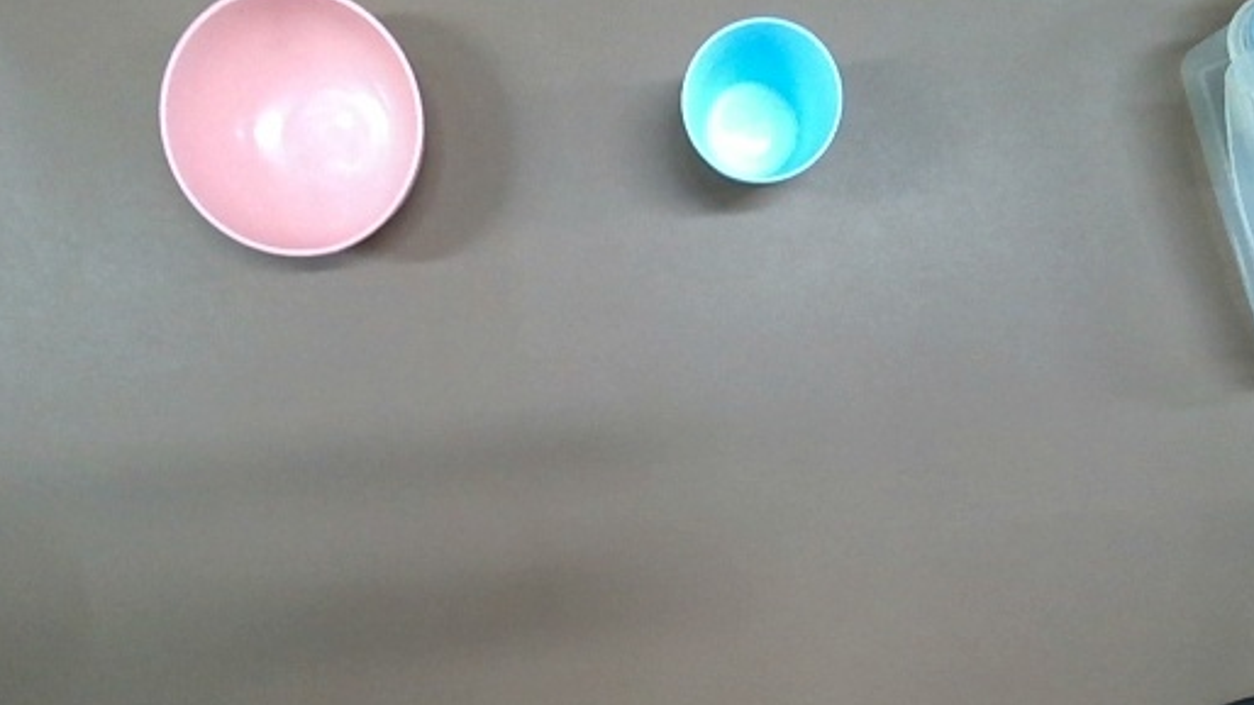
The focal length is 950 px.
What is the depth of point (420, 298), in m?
0.546
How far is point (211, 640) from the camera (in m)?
0.576
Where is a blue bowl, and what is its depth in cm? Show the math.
Location: (762, 81)
Opposite edges: (761, 18), (761, 181)
Size in the image = 181 - 18 = 163 px
Actual size ≈ 8.7 cm
Distance = focal length · actual size / size in the image = 950 · 8.7 / 163 = 50.7 cm
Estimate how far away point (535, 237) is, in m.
0.540
